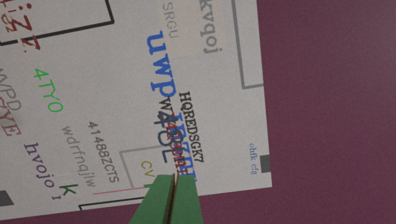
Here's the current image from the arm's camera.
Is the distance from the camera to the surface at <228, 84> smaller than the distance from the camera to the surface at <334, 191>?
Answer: yep
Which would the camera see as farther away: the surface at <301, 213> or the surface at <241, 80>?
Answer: surface at <301, 213>
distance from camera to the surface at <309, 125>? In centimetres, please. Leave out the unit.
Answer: 15.2
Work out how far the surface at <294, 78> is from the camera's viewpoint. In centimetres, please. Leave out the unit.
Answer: 14.1
